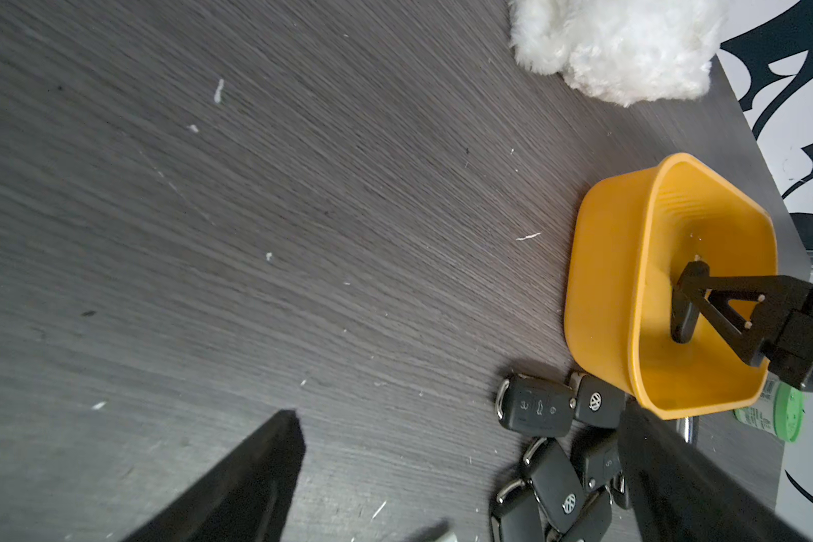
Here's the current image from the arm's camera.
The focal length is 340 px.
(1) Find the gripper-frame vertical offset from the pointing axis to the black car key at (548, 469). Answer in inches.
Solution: It's 6 in down.
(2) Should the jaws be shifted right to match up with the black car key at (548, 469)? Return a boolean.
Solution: True
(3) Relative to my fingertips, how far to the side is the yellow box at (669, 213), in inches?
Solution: It comes to 8 in right.
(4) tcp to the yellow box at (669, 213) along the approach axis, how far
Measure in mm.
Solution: 243 mm or so.
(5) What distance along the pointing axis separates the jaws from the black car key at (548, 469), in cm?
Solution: It's 8 cm.
